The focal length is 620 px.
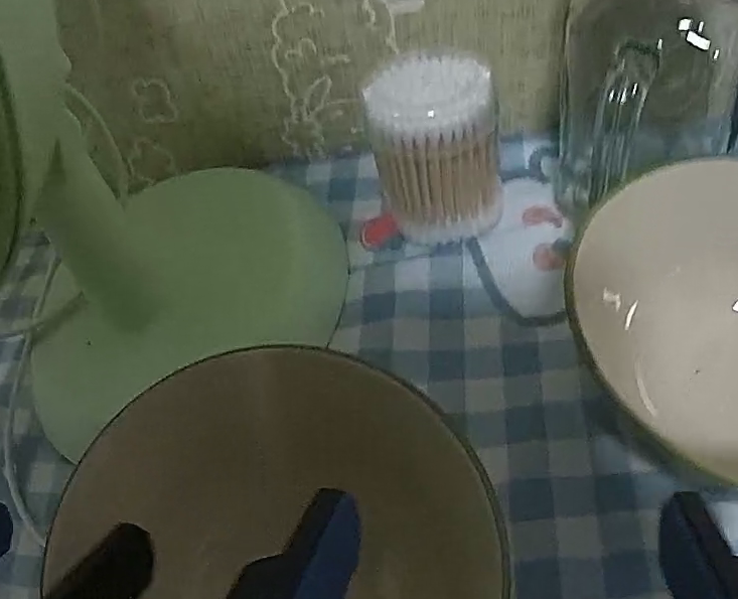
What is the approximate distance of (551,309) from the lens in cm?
24.4

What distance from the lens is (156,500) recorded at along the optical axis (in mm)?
171

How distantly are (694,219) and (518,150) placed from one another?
13.6 cm

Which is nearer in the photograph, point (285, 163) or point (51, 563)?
point (51, 563)

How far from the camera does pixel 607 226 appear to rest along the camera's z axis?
0.180 metres

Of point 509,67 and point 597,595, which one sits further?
point 509,67

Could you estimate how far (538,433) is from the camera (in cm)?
21.2

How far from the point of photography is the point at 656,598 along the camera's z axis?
16.4 cm

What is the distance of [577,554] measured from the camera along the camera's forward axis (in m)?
0.181

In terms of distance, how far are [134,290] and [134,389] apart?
42 millimetres

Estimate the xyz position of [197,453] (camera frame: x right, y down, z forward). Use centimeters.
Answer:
(-5.2, 4.4, 17.5)

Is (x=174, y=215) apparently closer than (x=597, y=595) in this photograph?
No

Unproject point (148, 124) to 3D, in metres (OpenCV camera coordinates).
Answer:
(-0.129, -0.099, 0.330)

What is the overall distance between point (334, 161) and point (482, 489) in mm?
237

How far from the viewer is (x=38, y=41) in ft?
0.338

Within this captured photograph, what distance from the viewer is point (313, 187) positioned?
324 mm

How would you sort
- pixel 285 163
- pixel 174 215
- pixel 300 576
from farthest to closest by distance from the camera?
pixel 285 163 > pixel 174 215 > pixel 300 576

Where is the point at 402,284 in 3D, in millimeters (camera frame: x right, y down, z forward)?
(14, -6, 268)

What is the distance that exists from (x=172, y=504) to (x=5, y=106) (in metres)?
0.121

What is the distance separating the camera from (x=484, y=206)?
0.271 metres

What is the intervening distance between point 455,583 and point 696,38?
0.179 m

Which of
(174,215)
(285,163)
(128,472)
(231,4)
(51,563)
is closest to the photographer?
(51,563)

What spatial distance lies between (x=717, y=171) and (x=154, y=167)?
30.1cm
